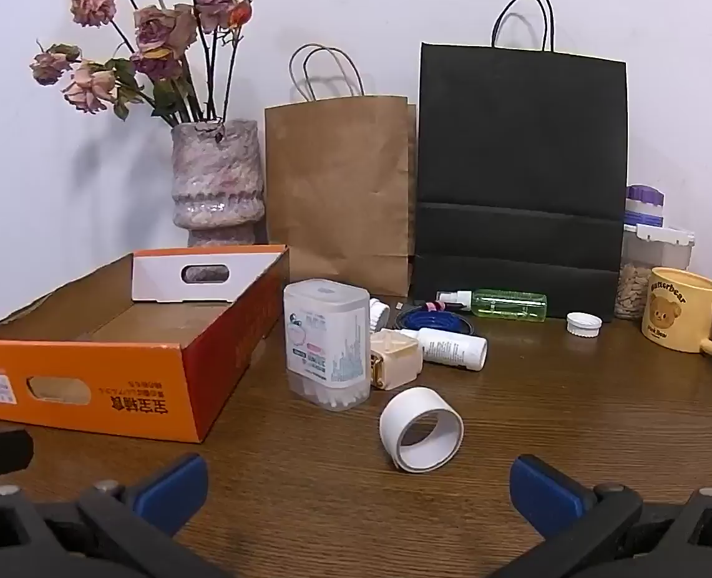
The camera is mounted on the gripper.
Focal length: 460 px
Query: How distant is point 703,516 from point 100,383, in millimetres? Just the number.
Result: 322
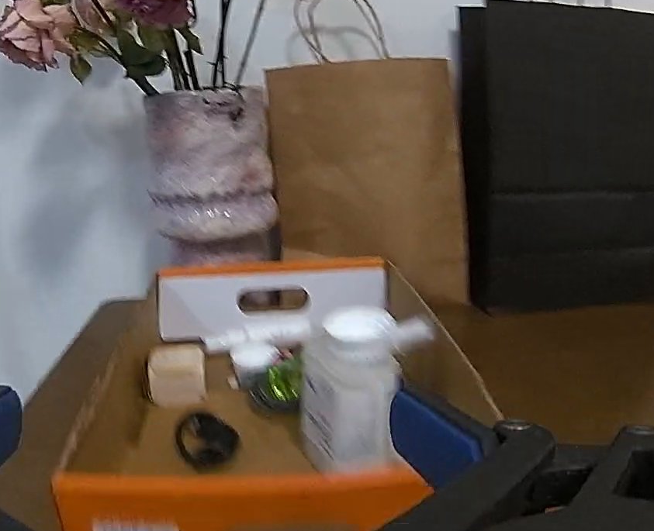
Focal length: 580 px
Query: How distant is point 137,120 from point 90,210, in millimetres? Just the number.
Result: 130
